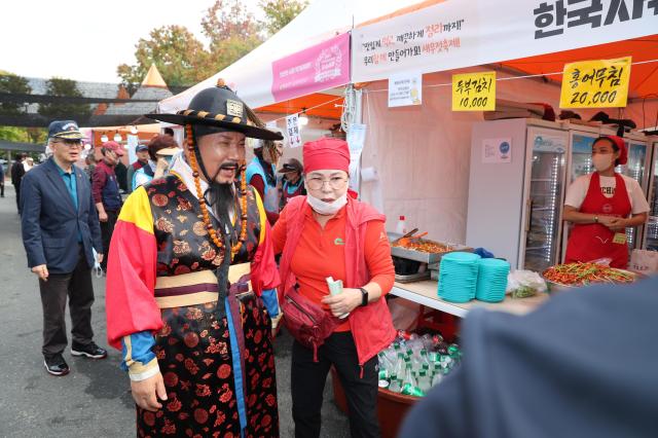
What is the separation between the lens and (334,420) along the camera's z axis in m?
3.13

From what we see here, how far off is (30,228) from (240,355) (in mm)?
2578

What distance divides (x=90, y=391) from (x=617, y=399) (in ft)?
13.4

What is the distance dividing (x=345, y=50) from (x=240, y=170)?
6.73 feet

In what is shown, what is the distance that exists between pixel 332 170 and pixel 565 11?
1.53 meters

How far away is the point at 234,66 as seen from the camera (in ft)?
19.3

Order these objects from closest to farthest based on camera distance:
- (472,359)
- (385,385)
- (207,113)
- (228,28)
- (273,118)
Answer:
(472,359) → (207,113) → (385,385) → (273,118) → (228,28)

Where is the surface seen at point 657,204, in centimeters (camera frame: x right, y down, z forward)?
(526, -24, 666)

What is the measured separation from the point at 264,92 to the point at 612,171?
3.70 metres

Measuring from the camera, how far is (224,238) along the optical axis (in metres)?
1.85

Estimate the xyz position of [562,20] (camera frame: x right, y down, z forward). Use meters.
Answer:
(1.27, -1.08, 2.27)

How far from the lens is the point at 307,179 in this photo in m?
2.28

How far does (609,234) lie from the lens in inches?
157

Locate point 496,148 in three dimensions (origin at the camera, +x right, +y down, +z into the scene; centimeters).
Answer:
(189, -80, 471)

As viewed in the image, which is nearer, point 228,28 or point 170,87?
point 170,87

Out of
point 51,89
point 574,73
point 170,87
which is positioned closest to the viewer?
point 574,73

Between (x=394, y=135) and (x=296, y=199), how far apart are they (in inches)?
75.2

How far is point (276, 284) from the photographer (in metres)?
2.20

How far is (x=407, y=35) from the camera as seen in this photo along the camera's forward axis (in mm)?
3084

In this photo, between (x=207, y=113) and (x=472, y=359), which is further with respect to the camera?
(x=207, y=113)

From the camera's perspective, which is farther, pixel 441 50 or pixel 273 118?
pixel 273 118

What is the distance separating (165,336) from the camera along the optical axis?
1.74 meters

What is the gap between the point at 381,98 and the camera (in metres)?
3.84
